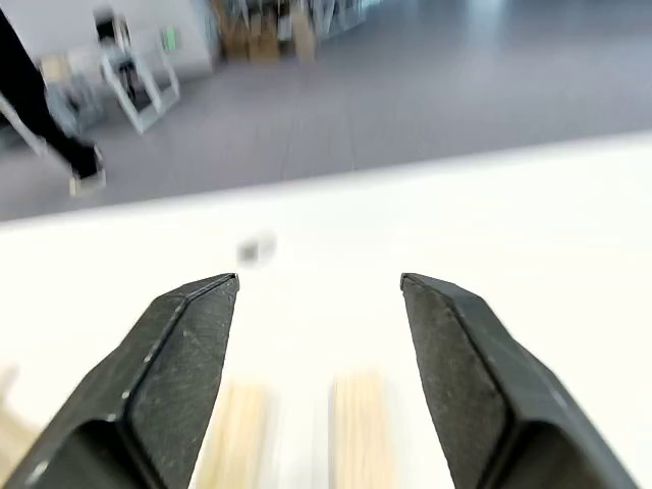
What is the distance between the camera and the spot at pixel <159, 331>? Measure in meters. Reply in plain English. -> The spot at pixel <159, 331> sits about 0.062 metres away.
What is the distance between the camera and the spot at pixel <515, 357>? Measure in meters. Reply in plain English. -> The spot at pixel <515, 357> sits about 0.057 metres away.
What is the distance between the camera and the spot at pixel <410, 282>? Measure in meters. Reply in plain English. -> The spot at pixel <410, 282> sits about 0.091 metres away.
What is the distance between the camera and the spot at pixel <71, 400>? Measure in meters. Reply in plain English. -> The spot at pixel <71, 400> sits about 0.055 metres away.
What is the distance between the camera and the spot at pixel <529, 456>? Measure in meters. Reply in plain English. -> The spot at pixel <529, 456> sits about 0.068 metres away.
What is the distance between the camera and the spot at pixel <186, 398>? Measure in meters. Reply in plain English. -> The spot at pixel <186, 398> sits about 0.071 metres away.
